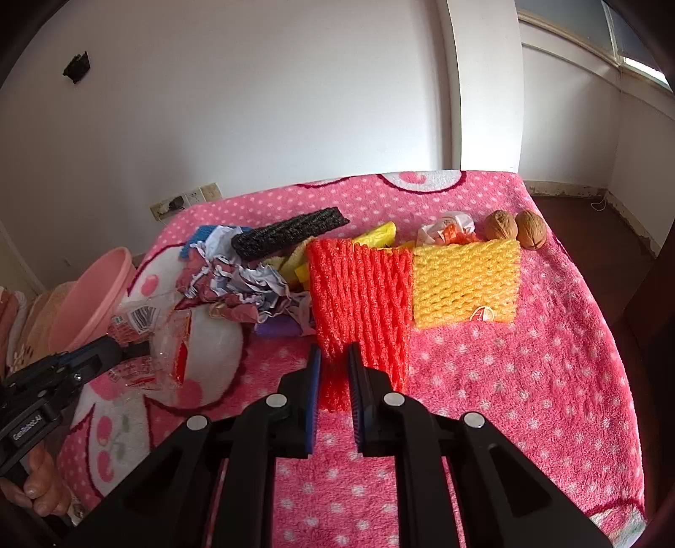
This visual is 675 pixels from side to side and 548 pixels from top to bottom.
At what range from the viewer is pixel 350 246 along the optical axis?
13.5 centimetres

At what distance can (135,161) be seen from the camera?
83.1cm

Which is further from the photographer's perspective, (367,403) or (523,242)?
(523,242)

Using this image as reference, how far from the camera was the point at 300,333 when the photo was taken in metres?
0.176

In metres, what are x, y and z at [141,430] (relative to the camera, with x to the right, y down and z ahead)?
(-0.159, 0.118, 0.144)

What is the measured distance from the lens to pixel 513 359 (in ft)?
0.452

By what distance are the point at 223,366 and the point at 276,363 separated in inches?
1.76

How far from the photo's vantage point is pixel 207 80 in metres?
0.639

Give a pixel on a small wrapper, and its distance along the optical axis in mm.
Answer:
(447,228), 175 mm

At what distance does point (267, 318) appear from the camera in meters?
0.173

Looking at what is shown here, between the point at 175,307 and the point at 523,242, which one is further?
the point at 175,307

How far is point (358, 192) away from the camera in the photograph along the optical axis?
29.9cm

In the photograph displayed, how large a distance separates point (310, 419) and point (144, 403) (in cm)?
18.9

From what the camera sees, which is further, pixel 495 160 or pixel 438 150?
pixel 438 150

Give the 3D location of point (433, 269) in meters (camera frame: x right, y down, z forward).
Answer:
(0.061, -0.010, 0.155)

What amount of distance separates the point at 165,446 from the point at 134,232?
1578mm

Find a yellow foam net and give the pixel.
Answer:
(464, 283)

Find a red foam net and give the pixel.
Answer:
(358, 295)

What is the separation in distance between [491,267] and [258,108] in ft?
3.147

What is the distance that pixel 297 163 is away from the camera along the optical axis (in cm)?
93.7

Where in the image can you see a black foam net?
(291, 236)
